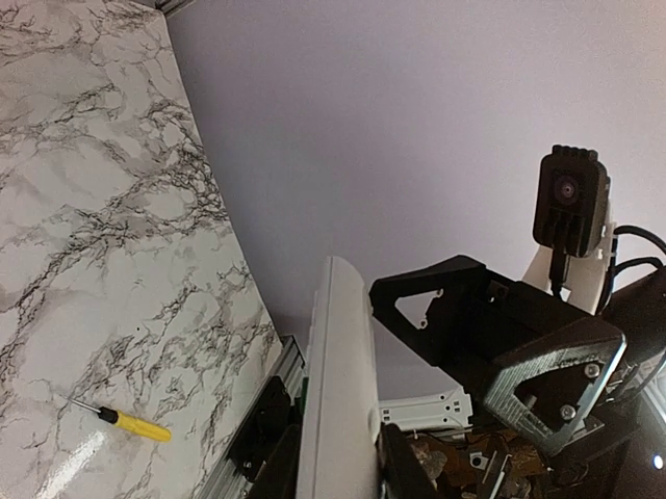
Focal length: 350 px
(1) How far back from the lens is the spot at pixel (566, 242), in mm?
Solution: About 150 millimetres
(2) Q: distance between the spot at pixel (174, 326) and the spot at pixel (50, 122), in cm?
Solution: About 29.8 centimetres
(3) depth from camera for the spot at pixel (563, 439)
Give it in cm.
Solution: About 11.9 centimetres
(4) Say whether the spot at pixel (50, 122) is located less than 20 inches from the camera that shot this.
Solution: Yes
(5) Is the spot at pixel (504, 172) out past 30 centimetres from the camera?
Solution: Yes
